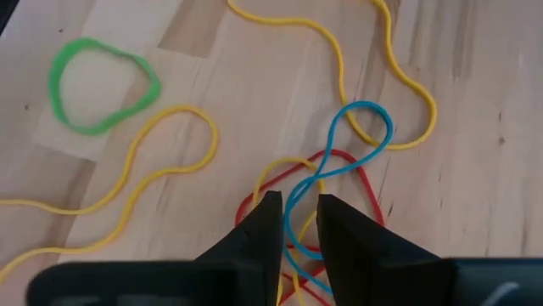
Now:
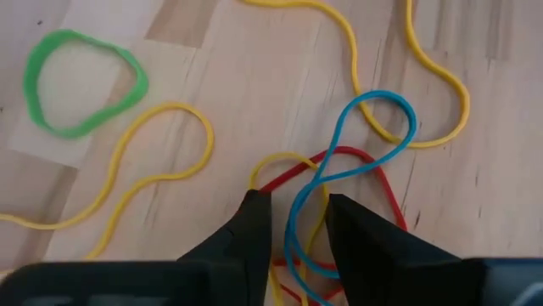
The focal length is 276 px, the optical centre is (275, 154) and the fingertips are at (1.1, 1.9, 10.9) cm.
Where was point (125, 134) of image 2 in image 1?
[139, 133]
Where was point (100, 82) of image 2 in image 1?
[117, 86]
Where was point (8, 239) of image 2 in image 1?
[34, 222]
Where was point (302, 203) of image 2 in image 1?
[297, 197]
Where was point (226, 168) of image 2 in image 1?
[229, 164]
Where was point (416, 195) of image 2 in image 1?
[389, 189]
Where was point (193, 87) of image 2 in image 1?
[200, 93]
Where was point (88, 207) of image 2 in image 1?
[106, 196]
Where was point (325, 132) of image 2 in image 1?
[317, 136]
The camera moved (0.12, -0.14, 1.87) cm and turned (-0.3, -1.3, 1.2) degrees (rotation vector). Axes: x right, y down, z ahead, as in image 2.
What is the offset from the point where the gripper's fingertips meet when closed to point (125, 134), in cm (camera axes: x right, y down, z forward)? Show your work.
Same point in image 1: (139, 133)
Lens distortion: small
Corrected for the turn = (139, 133) rotated by (0.3, 1.3, -1.2) degrees = (146, 135)
Shift in x = 146 - 125 = 21 px
Pixels from centre = 146 - 275 = -129 px
Depth = (focal length * move right - pixels from centre * move ahead) / shift = (276 * 0.12 - (-129) * 1.87) / 21 = (33.12 - (-241.23)) / 21 = 274.35 / 21 = 13.1 cm
Right of the camera = (x - centre x) * depth / focal length = (125 - 275) * 13.1 / 276 = -7.1 cm
Down from the camera = (y - centre y) * depth / focal length = (134 - 154) * 13.1 / 276 = -0.9 cm
Offset = (right, down, depth) - fingertips = (-7.1, -0.9, 13.1) - (1.1, 1.9, 10.9) = (-8.2, -2.8, 2.2) cm
Would closing now pinch that exact spot? no
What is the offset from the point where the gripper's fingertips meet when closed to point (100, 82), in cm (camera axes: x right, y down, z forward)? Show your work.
Same point in image 1: (117, 86)
Lens distortion: small
Corrected for the turn = (117, 86) rotated by (0.3, 1.3, -1.2) degrees = (124, 89)
Shift in x = 124 - 100 = 24 px
Pixels from centre = 124 - 275 = -151 px
Depth = (focal length * move right - pixels from centre * move ahead) / shift = (276 * 0.12 - (-151) * 1.87) / 24 = (33.12 - (-282.37)) / 24 = 315.49 / 24 = 13.1 cm
Right of the camera = (x - centre x) * depth / focal length = (100 - 275) * 13.1 / 276 = -8.3 cm
Down from the camera = (y - centre y) * depth / focal length = (82 - 154) * 13.1 / 276 = -3.4 cm
Offset = (right, down, depth) - fingertips = (-8.3, -3.4, 13.1) - (1.1, 1.9, 10.9) = (-9.4, -5.3, 2.2) cm
Would closing now pinch that exact spot? no
